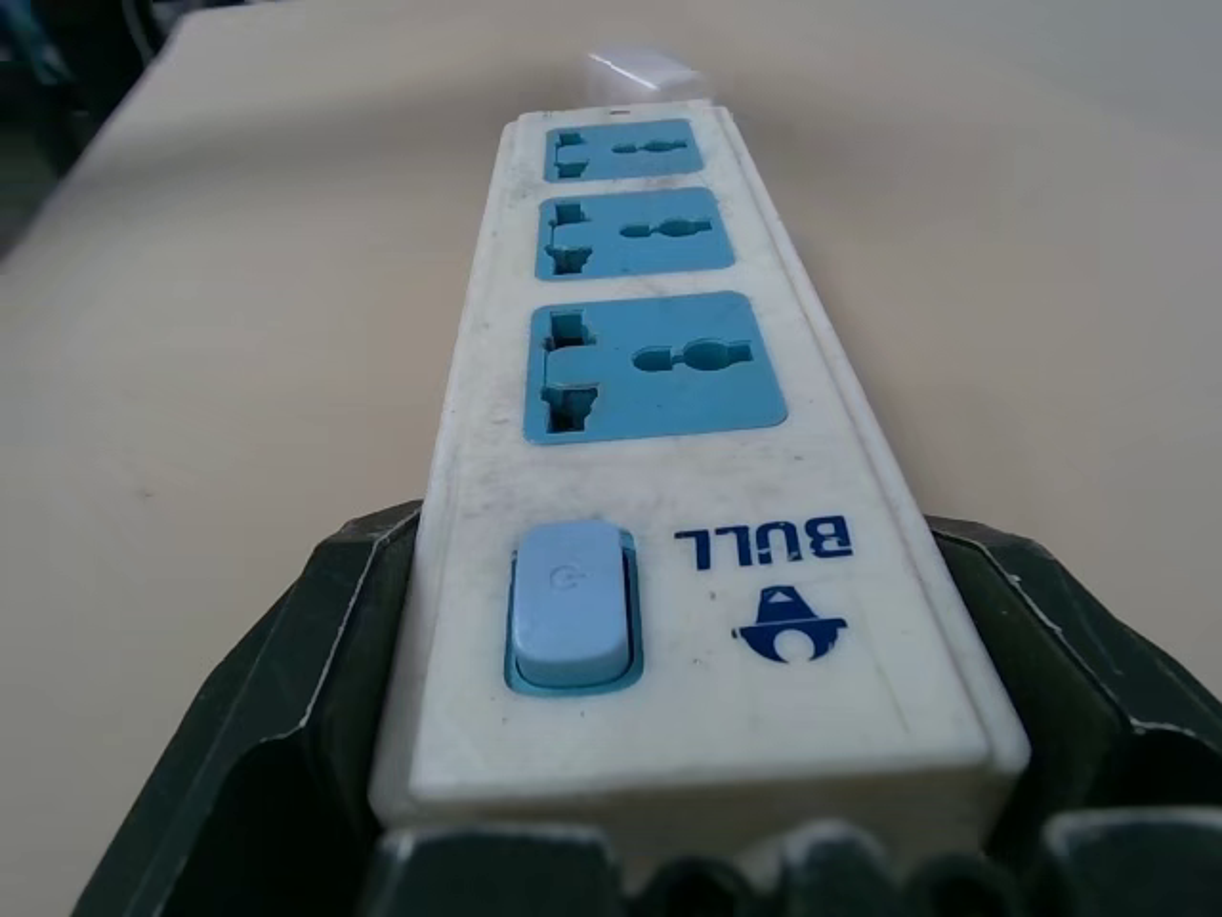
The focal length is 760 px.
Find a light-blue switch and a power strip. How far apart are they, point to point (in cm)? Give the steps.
Light-blue switch: at (569, 639), depth ≈ 6.6 cm
Power strip: at (690, 635), depth ≈ 6.9 cm
Offset across the image ≈ 1.1 cm
Depth offset = 6.9 - 6.6 = 0.3 cm
Straight-line distance = √(offset across the image² + depth offset²) = √(1.1² + 0.3²) = 1.1 cm
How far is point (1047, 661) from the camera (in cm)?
6.3
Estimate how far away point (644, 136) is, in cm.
16.6
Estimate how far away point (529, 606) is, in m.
0.069
